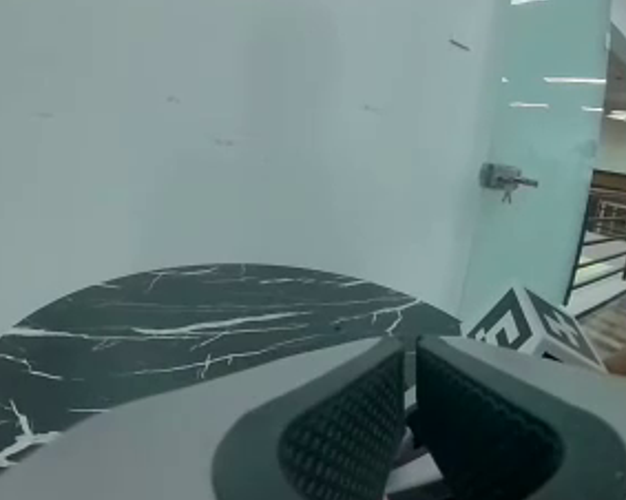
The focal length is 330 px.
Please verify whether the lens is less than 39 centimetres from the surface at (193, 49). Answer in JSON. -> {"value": false}
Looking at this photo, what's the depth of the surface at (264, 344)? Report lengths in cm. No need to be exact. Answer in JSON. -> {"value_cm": 56}
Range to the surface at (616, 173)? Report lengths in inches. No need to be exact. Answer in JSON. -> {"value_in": 118}
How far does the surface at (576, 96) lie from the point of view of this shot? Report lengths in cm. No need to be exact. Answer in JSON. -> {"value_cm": 104}
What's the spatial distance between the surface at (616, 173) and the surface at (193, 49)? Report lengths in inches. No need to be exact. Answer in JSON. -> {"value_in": 184}
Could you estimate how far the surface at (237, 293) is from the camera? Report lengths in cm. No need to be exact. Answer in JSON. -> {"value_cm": 70}
